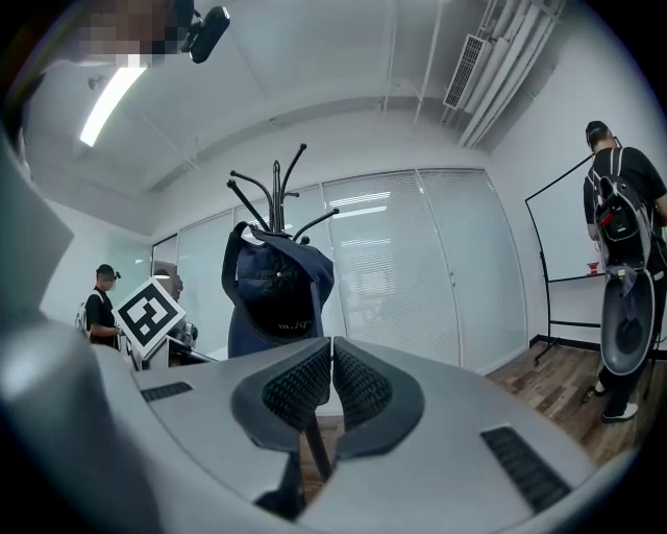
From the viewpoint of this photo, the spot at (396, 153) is 153 cm away.
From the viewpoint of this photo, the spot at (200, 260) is 162 cm away.
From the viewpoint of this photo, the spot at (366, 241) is 144 cm away.
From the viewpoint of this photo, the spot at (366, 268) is 140 cm away.
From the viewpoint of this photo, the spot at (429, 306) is 129 cm away.
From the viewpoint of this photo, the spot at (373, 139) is 159 cm away.
